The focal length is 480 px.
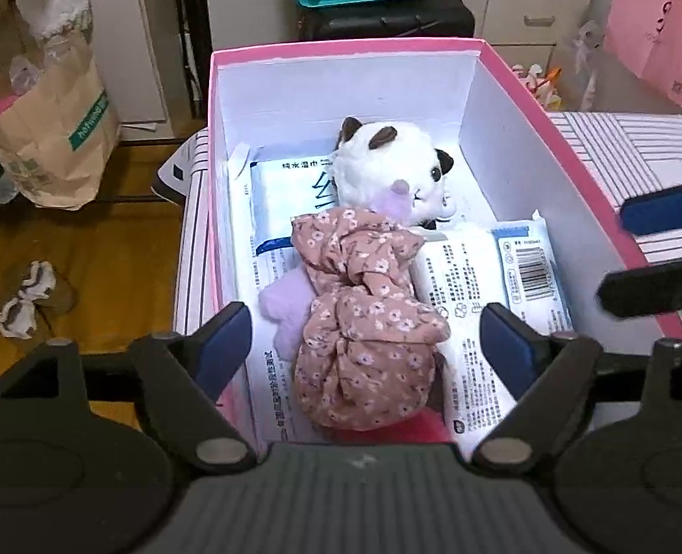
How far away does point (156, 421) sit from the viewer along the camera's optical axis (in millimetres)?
73

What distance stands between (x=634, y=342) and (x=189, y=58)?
1.386 meters

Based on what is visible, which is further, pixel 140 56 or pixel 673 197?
pixel 140 56

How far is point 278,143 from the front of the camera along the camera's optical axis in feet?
1.206

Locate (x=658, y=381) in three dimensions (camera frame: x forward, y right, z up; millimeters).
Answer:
(77, 59, -22)

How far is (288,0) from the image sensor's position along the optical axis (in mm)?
961

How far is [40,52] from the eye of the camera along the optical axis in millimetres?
863

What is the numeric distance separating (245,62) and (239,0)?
31.28 inches

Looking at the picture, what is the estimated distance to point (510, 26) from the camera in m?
1.123

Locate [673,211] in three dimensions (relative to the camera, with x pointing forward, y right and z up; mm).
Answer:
(158, 131, 21)

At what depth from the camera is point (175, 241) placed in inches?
45.80

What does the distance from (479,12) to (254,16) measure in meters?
0.572

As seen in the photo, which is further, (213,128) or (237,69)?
(237,69)

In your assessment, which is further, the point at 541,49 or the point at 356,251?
the point at 541,49

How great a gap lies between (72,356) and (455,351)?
195mm

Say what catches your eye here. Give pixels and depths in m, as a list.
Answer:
- panda (392,173): 0.284 m
- pink box (561,147): 0.264 m

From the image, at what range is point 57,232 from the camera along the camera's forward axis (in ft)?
3.813

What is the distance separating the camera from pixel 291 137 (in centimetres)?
36.5
